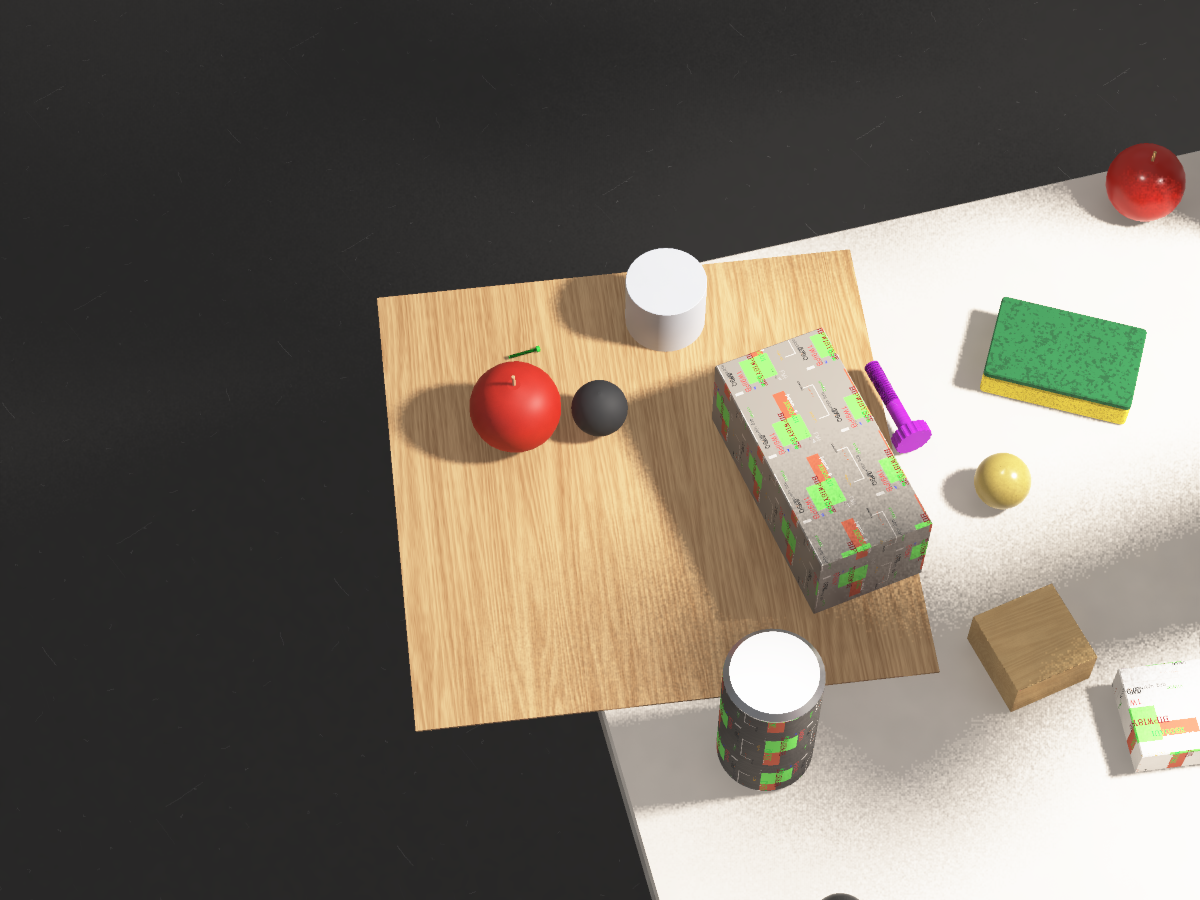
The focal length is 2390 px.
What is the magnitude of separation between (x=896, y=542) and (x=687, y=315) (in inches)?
9.70

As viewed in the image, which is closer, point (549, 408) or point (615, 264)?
point (549, 408)

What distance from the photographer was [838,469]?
166.1cm

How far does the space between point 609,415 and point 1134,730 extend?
16.92 inches

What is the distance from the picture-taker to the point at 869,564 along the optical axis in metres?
1.654

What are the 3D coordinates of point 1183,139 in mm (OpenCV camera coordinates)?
(746, -397, 3058)

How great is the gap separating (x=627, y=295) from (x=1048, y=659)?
40.9 cm

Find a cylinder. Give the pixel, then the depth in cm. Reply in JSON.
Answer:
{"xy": [665, 299], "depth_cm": 176.3}

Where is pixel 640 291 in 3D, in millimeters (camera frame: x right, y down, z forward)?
(30, -117, 1767)

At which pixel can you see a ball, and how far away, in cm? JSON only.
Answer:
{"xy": [1002, 480], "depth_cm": 169.9}

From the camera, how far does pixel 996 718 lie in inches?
64.86

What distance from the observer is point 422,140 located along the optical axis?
306.3 centimetres

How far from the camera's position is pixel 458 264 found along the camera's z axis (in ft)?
9.728

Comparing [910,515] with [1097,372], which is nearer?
[910,515]

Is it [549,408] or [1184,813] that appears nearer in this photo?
[1184,813]

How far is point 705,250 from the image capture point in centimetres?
297.4

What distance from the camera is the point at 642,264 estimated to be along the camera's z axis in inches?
70.04

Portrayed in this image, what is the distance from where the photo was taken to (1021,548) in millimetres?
1715

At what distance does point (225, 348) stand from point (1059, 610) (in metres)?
1.490
